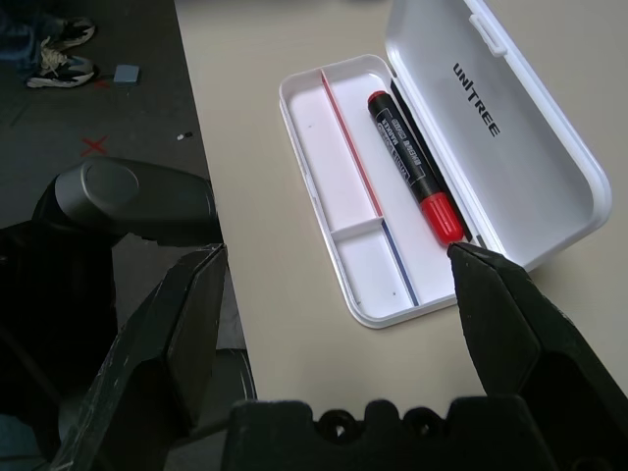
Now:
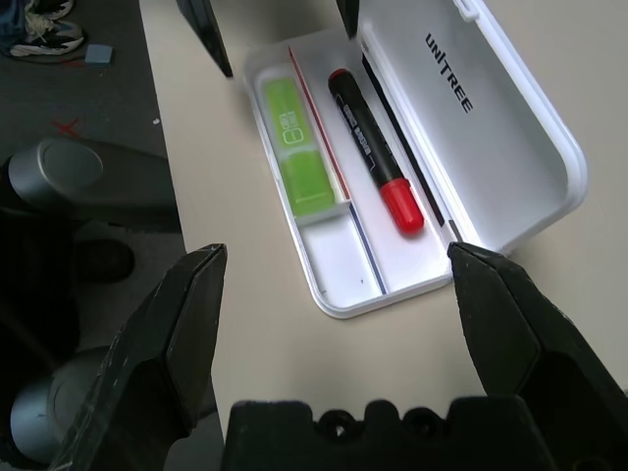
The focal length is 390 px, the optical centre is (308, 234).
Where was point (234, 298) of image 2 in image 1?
[273, 308]
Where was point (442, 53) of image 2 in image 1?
[469, 81]
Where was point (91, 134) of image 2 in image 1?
[118, 151]
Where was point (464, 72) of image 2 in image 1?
[492, 99]
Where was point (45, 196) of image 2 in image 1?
[86, 213]
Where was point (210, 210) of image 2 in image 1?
[250, 226]
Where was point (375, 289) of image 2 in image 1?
[407, 301]
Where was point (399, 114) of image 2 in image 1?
[429, 138]
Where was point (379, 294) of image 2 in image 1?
[411, 306]
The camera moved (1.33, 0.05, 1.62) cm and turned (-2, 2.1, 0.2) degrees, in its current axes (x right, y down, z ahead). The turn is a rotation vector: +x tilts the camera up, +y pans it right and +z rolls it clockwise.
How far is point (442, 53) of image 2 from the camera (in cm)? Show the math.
Match in image 1: (469, 81)
Lens distortion: small
With the camera's turn undone = (469, 81) rotated by (2, -2.1, -0.2) degrees = (454, 67)
Shift in y = 67 - 53 = 14 px
Pixels from centre = 67 - 234 = -167 px
Depth = (focal length · move down - pixels from centre · move ahead) / shift = (390 · 0.05 - (-167) · 1.62) / 14 = (19.5 - (-270.54)) / 14 = 290.04 / 14 = 20.7 cm
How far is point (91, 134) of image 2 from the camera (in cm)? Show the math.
Match in image 1: (118, 151)
Lens distortion: small
With the camera's turn undone = (118, 151) rotated by (2, -2.1, -0.2) degrees = (98, 136)
Shift in x = 98 - 91 = 7 px, too small to triangulate
Depth ≈ 115.0 cm
